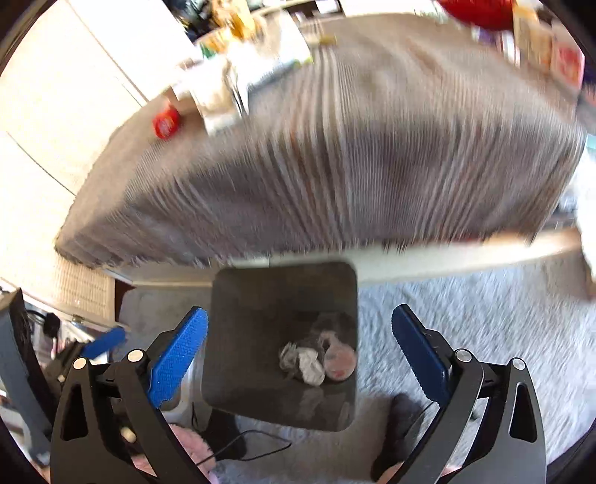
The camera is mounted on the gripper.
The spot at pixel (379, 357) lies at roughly 385 mm from the camera.
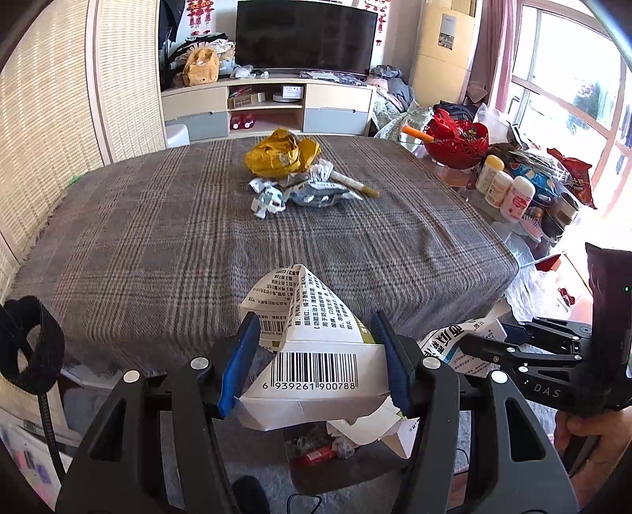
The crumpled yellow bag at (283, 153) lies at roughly 362 mm from the camera.
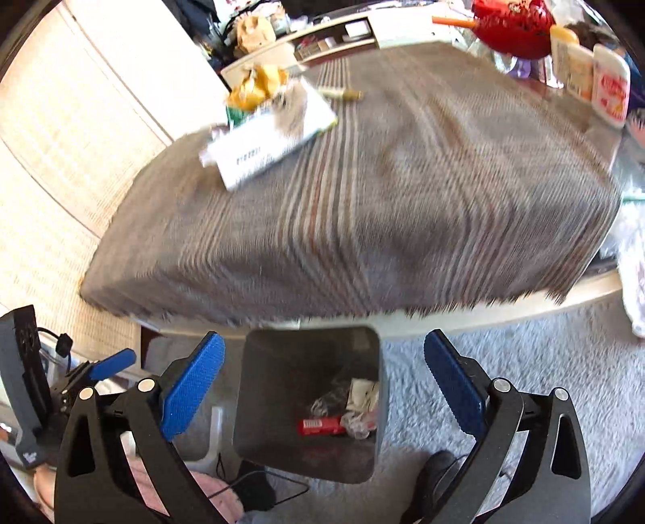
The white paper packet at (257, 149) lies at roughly 228 mm from the camera.
